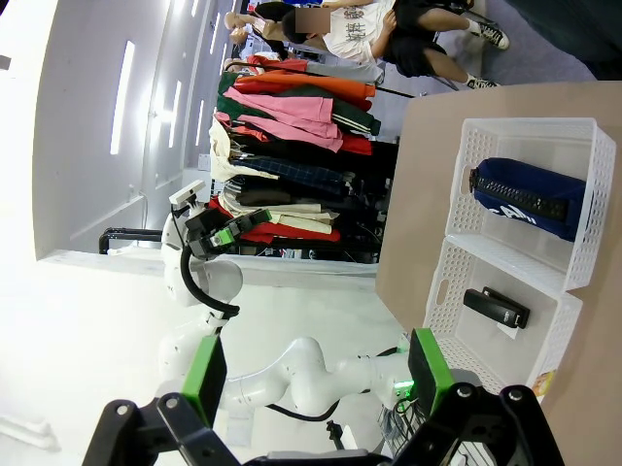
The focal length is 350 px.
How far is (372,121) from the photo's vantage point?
1.877m

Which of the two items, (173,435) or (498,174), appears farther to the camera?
(498,174)

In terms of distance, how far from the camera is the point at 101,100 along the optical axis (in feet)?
8.222

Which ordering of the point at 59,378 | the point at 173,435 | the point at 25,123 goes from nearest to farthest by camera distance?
the point at 173,435 < the point at 25,123 < the point at 59,378

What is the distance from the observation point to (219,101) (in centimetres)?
192.3

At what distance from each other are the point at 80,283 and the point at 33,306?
464 mm

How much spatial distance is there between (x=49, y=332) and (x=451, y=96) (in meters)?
2.488

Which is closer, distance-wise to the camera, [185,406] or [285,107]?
[185,406]

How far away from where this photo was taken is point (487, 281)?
574mm

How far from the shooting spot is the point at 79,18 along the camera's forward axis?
70.30 inches

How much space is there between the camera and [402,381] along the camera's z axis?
0.969 m

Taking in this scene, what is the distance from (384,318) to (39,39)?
2.936 metres

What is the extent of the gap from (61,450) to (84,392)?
3.081 feet

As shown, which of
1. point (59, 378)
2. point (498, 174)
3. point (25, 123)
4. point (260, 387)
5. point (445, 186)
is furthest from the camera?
point (59, 378)

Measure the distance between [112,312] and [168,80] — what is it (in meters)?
3.662

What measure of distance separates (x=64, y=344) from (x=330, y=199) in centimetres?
197.7

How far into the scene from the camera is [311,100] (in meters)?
1.742

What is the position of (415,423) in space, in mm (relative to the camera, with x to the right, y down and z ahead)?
(307, 550, 920)

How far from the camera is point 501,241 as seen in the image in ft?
1.786

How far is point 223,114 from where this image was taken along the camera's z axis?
1900mm

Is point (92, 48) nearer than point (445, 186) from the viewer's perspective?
No

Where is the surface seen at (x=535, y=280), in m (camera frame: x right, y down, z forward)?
(0.283, 0.051, 0.381)

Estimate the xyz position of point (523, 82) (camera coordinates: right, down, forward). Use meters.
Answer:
(1.087, -0.812, 1.456)
